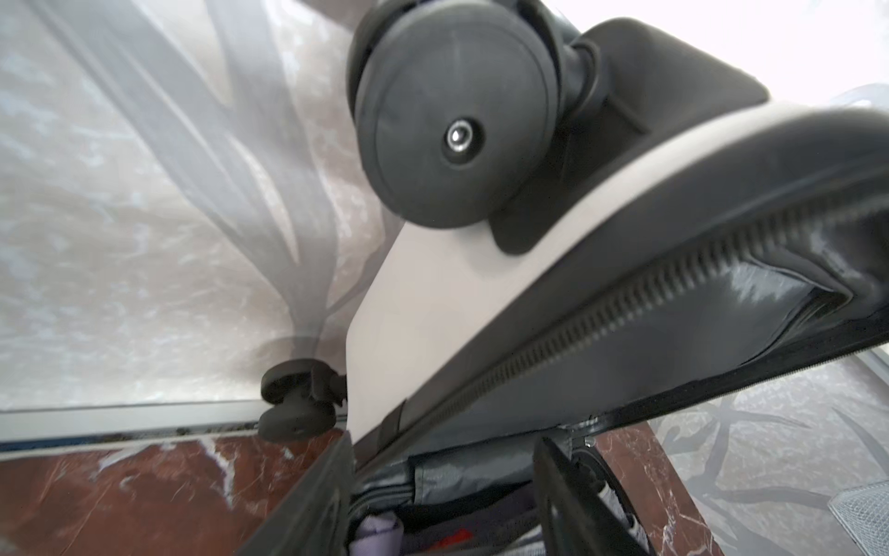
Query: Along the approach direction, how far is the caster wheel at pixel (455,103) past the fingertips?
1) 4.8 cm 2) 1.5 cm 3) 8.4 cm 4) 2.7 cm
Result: 4
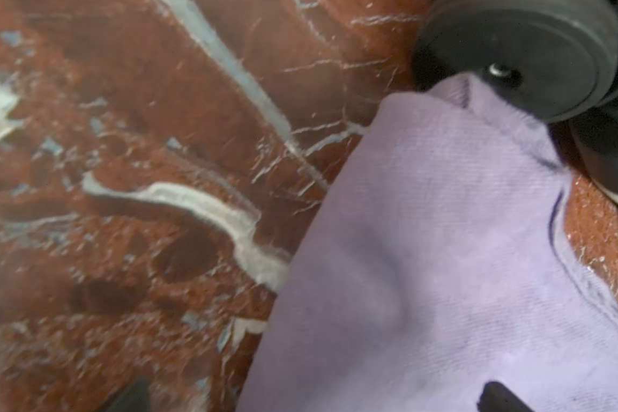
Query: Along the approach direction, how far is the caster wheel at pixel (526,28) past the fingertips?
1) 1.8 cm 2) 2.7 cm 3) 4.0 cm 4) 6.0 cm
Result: 3
